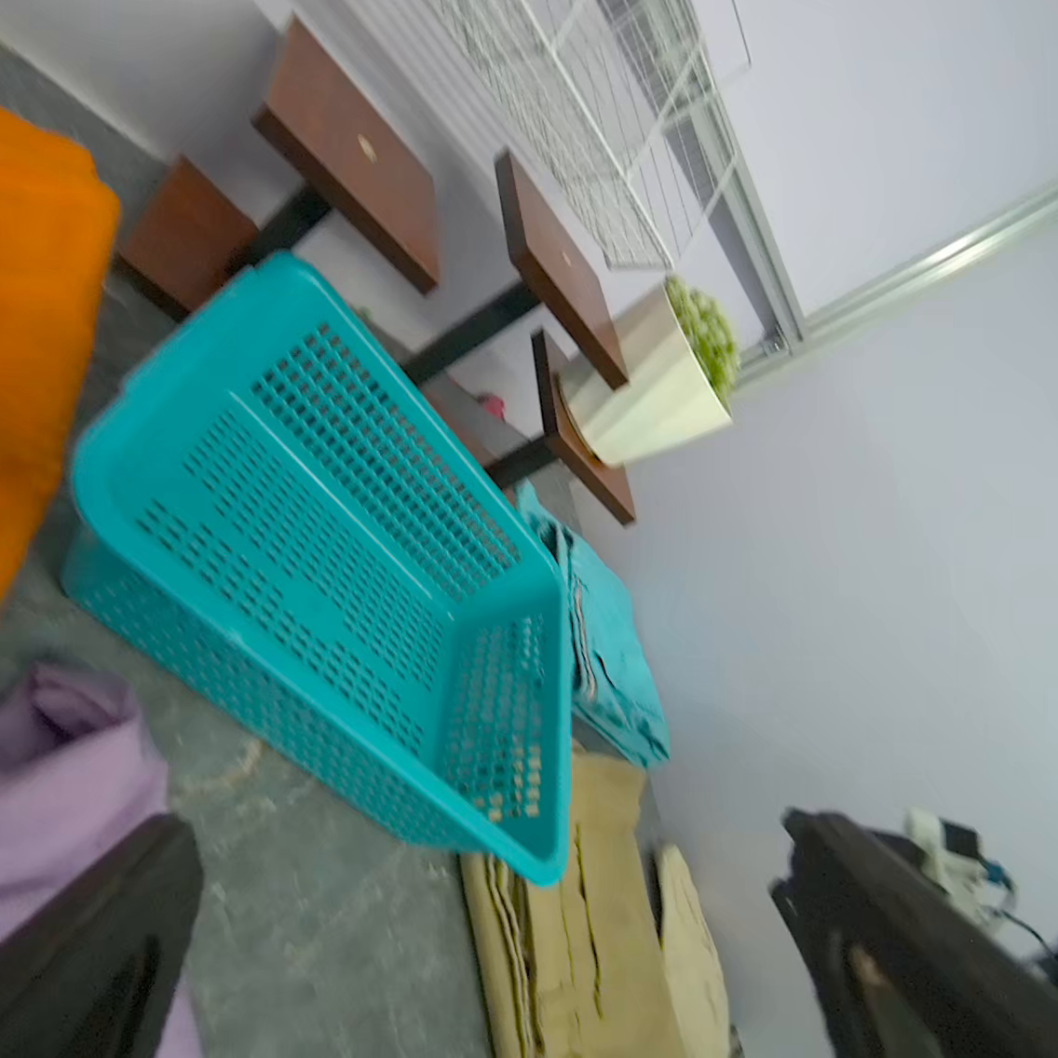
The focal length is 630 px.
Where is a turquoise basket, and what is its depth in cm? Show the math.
Pixel: (318, 562)
Edge pixels: (262, 737), (469, 454)
Apparent size = √((469 − 262)² + (737 − 454)²) = 351 px
Physical size ≈ 25.3 cm
Distance from the camera = focal length × physical size ÷ apparent size = 630 × 25.3 ÷ 351 = 45.4 cm
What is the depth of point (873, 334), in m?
0.840
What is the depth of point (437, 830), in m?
0.387
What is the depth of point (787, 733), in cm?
78.1
